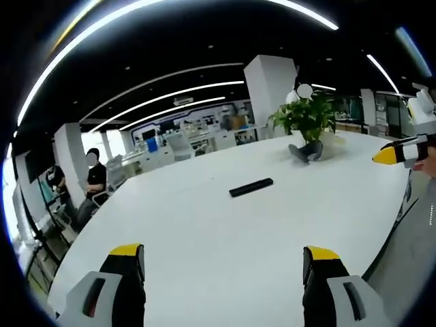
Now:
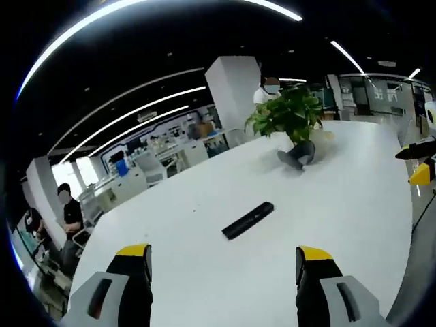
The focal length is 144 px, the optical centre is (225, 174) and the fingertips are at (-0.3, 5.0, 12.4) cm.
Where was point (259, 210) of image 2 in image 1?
[261, 182]
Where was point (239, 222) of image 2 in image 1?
[244, 187]
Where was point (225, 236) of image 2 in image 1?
[230, 194]
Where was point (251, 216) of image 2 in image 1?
[254, 185]
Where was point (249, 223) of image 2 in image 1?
[251, 189]
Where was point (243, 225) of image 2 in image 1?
[246, 189]
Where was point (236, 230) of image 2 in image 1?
[240, 191]
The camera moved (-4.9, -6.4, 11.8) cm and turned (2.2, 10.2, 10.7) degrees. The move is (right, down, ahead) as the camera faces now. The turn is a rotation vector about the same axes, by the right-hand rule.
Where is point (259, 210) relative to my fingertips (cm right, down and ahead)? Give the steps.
In image 1: (261, 182)
Lens distortion: too large to triangulate
Depth by eye ≈ 36.8 cm
Right of the camera ≈ 9.0 cm
Down from the camera ≈ 9.6 cm
Offset = (right, down, depth) - fingertips = (9.0, 9.6, 36.8) - (-0.3, 5.0, 12.4) = (9.3, 4.6, 24.4) cm
Between the fingers? no
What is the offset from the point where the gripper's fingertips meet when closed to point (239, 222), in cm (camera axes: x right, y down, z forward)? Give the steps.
In image 1: (244, 187)
Lens distortion: small
Without the rotation = (244, 187) rotated by (-2.2, -10.2, -10.7) degrees = (221, 191)
Parallax in y = 191 - 222 = -31 px
Pixels from centre = 191 - 174 = 17 px
Depth = (focal length × move down - pixels from centre × move ahead) / parallax = (144 × (-6.4) - 17 × 11.8) / (-31) = (-921.6 - 200.6) / (-31) = -1122.2 / (-31) = 36.2 cm
Right of the camera ≈ 3.8 cm
Down from the camera ≈ 12.4 cm
Offset = (right, down, depth) - fingertips = (3.8, 12.4, 36.2) - (-0.3, 5.0, 12.4) = (4.1, 7.4, 23.8) cm
Between the fingers? no
